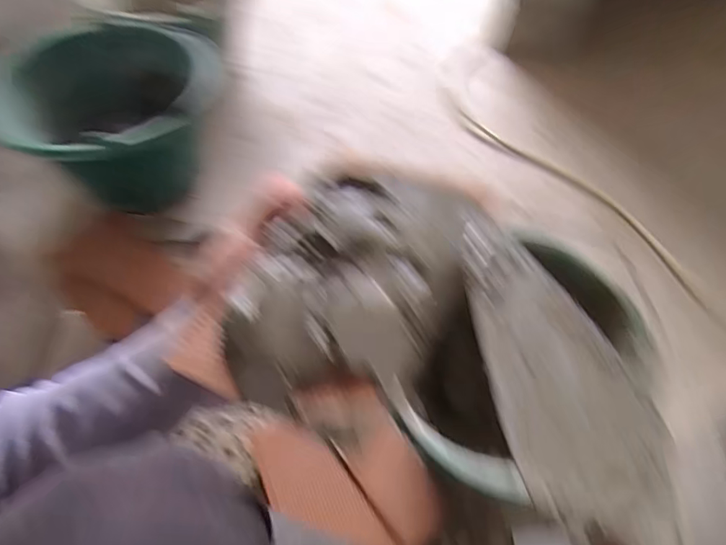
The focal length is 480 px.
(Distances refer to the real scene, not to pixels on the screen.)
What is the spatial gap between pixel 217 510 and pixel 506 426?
0.138 m

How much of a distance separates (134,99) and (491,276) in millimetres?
605

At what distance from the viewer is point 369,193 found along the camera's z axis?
1.030ft

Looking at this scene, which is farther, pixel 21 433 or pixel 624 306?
pixel 624 306

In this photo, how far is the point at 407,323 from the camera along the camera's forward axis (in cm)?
27.0

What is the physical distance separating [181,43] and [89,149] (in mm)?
197

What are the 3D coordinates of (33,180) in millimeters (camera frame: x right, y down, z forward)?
(-437, -123, 690)

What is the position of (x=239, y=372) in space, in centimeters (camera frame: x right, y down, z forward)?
(-6.6, 5.5, 27.3)

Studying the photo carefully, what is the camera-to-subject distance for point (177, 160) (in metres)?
0.653

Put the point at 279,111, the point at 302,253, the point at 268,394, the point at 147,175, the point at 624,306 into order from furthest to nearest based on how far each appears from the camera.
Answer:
the point at 279,111 → the point at 147,175 → the point at 624,306 → the point at 302,253 → the point at 268,394

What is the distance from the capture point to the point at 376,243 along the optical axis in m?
0.297

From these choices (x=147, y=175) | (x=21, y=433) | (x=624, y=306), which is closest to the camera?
(x=21, y=433)

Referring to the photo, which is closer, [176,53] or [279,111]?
[176,53]

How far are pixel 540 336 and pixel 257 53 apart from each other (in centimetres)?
84.0

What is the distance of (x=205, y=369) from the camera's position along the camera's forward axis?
283 millimetres

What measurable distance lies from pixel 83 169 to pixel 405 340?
22.54 inches

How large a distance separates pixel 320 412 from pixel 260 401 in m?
0.035

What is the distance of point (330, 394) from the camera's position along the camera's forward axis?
0.254 meters

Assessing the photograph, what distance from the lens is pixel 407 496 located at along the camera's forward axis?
0.521 metres

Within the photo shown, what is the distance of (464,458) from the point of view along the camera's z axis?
15.59 inches

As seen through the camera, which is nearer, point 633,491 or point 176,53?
point 633,491

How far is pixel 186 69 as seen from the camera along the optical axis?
0.668 metres

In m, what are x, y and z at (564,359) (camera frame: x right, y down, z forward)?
(0.112, 0.048, 0.258)
